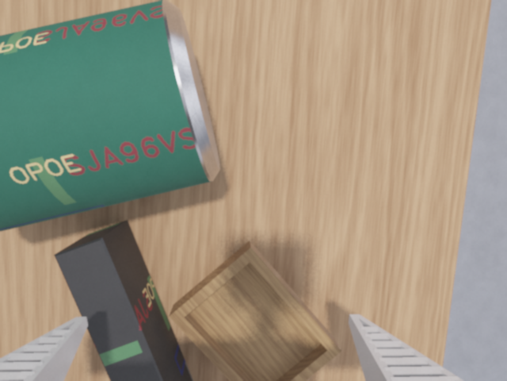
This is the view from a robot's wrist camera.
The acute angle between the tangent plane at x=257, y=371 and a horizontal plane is 0 degrees.
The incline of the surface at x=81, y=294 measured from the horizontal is 0 degrees.
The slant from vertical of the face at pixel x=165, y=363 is 0 degrees.
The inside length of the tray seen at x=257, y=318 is 65 millimeters.
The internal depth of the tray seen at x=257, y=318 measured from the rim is 9 millimeters.
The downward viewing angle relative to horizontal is 82 degrees.
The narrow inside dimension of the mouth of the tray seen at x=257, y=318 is 45 millimeters.
